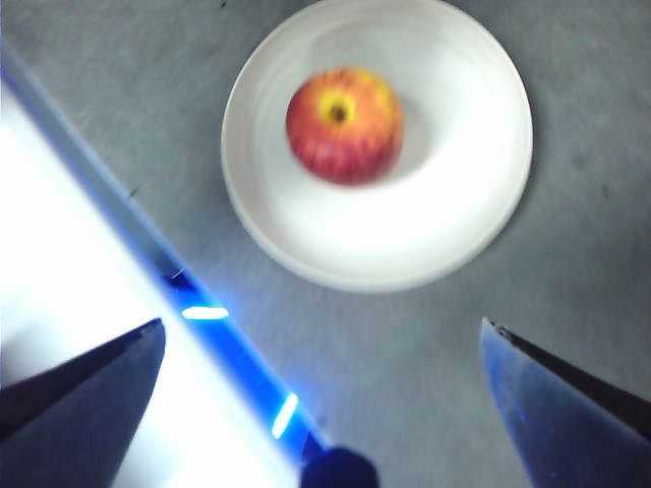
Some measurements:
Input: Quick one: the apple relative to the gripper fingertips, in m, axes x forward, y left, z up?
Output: 0.121, -0.006, 0.097
